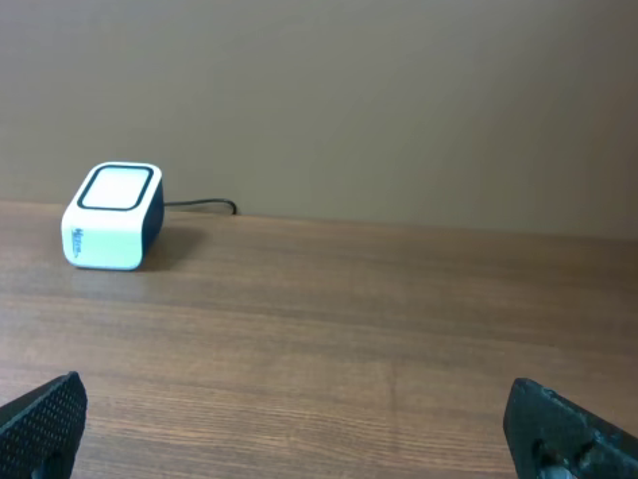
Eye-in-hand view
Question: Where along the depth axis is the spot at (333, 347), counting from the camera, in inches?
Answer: 15.2 in.

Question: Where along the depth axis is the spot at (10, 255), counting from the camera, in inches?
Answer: 19.2 in.

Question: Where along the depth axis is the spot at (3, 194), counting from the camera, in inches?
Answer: 24.6 in.

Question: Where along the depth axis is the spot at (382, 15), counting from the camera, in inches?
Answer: 20.4 in.

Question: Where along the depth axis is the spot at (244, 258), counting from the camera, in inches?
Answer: 20.4 in.

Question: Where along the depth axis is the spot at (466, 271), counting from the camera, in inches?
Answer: 20.6 in.

